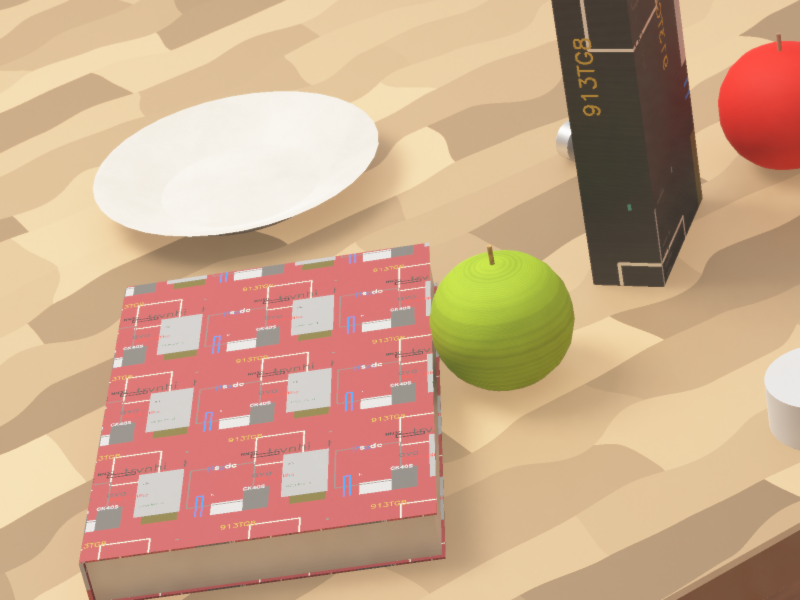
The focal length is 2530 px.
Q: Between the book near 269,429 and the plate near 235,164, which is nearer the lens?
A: The book is closest.
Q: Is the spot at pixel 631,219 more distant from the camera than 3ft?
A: Yep
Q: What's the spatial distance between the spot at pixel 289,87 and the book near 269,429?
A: Around 1.4ft, point to point.
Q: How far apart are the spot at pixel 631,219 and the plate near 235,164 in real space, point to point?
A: 1.0ft or so.
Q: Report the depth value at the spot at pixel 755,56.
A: About 4.5ft.
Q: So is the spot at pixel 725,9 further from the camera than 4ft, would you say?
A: Yep
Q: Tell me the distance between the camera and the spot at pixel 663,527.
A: Its depth is about 3.7ft.
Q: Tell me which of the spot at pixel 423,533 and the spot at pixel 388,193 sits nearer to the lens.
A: The spot at pixel 423,533, by the look of it.
